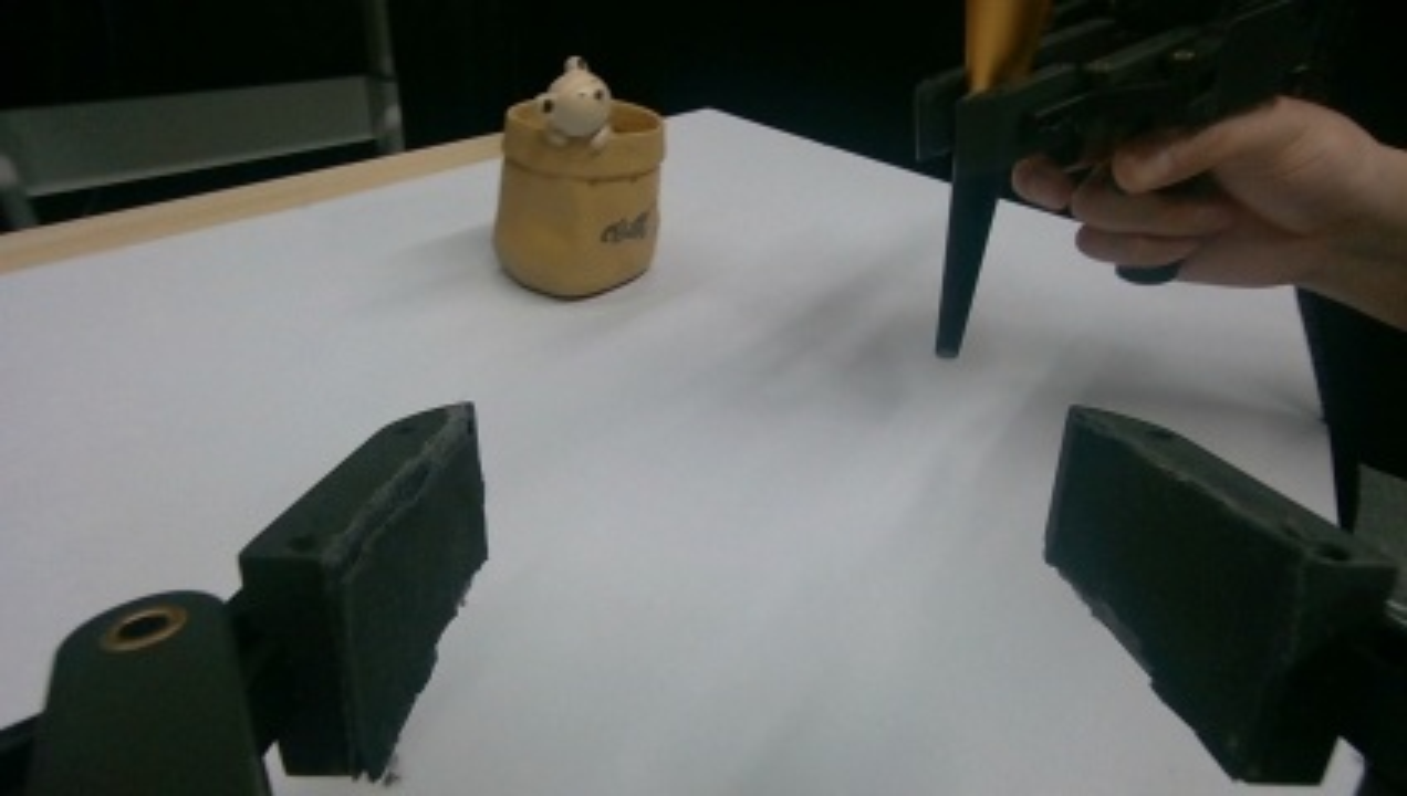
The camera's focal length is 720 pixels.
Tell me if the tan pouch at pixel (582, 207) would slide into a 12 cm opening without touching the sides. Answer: Yes.
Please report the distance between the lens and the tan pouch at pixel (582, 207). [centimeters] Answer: Estimated at 32.5 cm.
